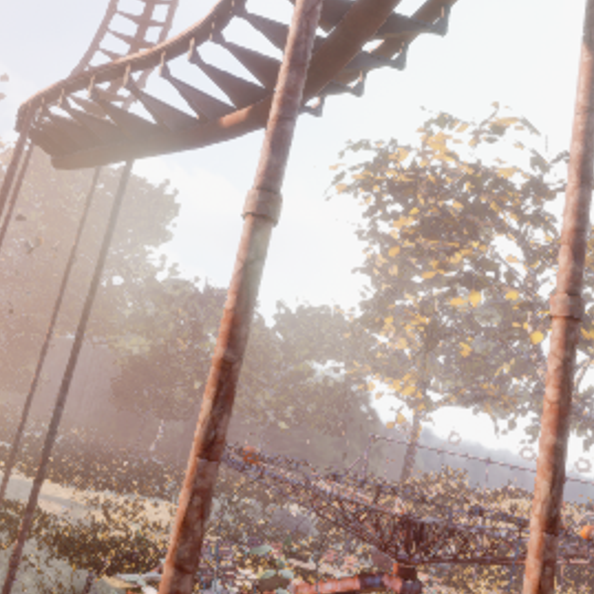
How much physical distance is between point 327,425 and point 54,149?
6397 centimetres

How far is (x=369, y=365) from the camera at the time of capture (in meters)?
71.7

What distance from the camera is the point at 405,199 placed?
44881 millimetres

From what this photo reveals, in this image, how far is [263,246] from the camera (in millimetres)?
3714

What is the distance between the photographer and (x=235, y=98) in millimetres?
9553

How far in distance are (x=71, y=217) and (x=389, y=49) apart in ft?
213

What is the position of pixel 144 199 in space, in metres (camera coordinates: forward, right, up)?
(71.38, -15.94, 10.29)

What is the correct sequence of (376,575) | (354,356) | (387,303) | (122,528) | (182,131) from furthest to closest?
(354,356) → (387,303) → (122,528) → (376,575) → (182,131)

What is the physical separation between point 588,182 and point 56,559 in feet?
55.0

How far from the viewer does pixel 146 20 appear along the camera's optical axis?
24.4 metres

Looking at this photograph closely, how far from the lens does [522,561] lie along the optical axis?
16067 mm

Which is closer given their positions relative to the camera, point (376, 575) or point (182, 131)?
point (182, 131)

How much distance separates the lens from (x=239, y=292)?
3637 mm

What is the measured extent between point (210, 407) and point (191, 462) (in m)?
0.28

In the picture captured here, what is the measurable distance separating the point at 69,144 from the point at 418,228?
1248 inches

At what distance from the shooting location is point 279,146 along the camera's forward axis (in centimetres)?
380

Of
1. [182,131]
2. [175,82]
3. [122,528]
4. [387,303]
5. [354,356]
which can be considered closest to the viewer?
[175,82]

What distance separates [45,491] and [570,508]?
32.2 m

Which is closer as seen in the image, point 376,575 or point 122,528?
point 376,575

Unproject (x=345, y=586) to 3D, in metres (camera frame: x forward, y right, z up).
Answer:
(18.64, 1.13, -7.16)

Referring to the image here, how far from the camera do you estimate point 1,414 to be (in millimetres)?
57184

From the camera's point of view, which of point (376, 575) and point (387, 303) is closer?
point (376, 575)

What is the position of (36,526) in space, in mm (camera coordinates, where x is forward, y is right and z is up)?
(20984, -7756, -6664)
